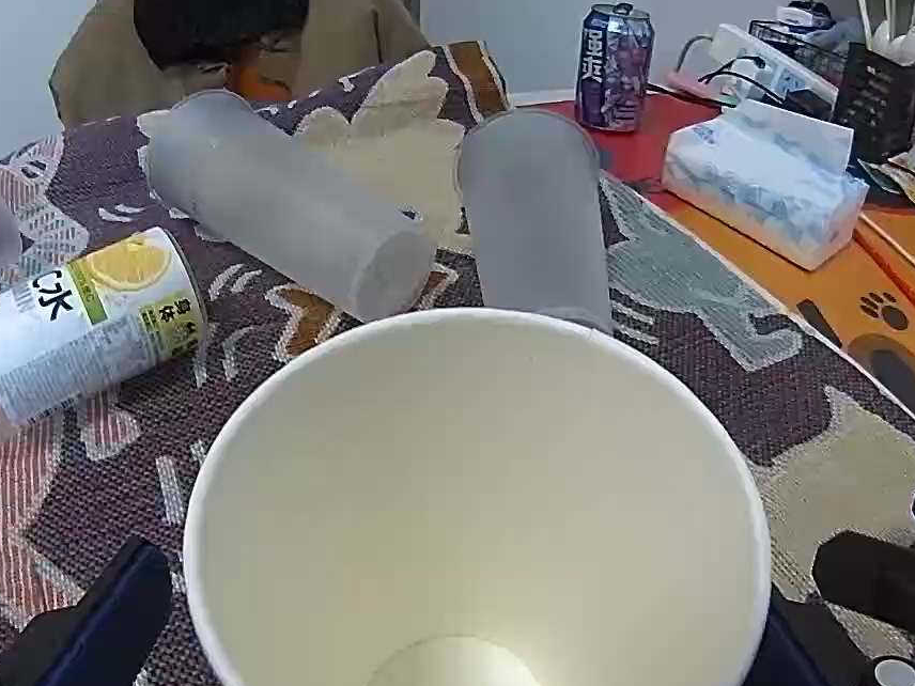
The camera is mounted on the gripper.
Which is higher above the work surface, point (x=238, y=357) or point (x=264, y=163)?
point (x=264, y=163)
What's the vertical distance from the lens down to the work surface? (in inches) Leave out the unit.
8.4
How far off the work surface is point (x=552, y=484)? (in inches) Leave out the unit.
4.2
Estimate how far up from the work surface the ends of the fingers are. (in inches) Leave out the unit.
3.9
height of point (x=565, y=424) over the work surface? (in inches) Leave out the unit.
4.7
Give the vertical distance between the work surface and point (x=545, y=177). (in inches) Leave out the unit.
2.5
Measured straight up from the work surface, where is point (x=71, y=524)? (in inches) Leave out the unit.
0.0
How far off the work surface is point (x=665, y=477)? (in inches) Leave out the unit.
4.8
